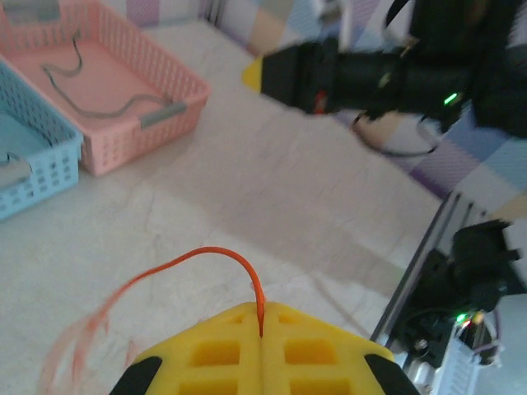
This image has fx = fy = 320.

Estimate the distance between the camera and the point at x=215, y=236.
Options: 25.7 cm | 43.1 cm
43.1 cm
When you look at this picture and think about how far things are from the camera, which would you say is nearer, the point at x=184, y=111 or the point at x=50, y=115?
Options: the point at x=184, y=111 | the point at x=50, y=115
the point at x=50, y=115
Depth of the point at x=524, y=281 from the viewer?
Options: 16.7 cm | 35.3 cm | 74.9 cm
35.3 cm
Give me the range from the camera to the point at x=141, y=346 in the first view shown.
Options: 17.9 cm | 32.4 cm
32.4 cm
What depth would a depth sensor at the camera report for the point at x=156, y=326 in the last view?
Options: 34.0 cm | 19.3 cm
34.0 cm
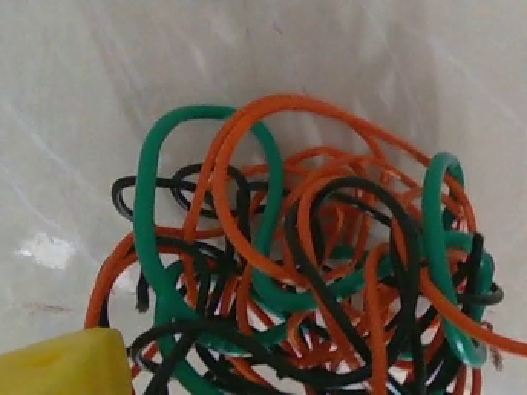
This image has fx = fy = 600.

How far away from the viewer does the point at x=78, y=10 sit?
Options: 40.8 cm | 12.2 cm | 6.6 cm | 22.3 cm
12.2 cm
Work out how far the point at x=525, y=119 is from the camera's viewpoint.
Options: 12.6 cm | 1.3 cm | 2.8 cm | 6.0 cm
12.6 cm
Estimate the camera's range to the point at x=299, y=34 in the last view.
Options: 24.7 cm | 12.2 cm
12.2 cm
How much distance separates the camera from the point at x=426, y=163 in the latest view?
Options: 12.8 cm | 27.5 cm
12.8 cm
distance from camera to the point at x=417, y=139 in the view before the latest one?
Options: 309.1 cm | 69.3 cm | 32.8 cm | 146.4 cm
69.3 cm
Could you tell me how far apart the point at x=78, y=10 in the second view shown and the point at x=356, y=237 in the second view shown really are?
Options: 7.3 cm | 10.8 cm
7.3 cm
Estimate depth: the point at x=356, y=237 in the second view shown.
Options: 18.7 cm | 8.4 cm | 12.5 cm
12.5 cm
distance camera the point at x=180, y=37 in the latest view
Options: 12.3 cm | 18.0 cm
12.3 cm
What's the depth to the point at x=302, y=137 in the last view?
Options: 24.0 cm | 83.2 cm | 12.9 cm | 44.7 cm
12.9 cm
